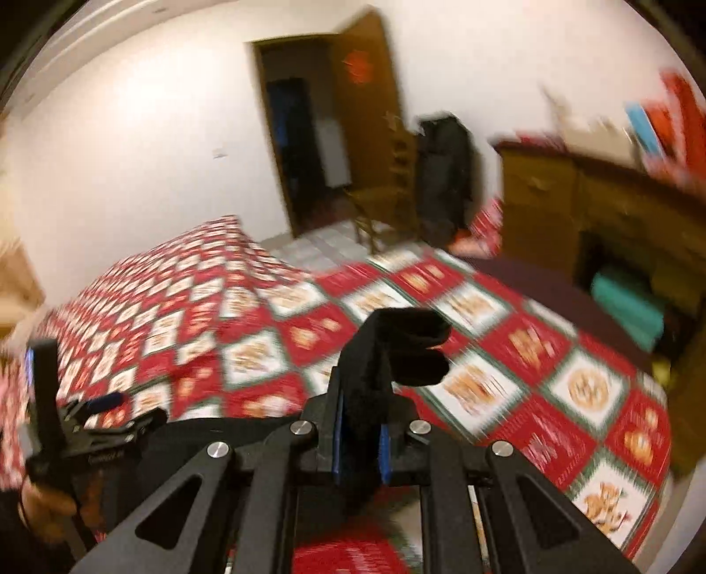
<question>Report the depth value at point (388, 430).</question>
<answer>7.6 cm</answer>
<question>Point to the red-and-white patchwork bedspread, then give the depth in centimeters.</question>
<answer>(552, 398), 20.8 cm</answer>
